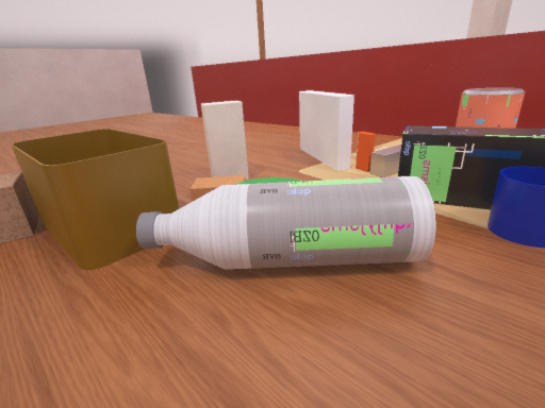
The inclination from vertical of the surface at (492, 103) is 0 deg.
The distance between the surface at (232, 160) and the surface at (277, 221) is 24.8 centimetres.
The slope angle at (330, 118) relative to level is 90 deg.
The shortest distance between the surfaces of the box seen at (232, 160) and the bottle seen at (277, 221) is 17.1 centimetres.
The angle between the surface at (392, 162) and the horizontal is 90 deg.
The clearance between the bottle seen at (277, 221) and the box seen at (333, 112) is 20.2 centimetres.
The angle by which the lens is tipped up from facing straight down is 66 deg.
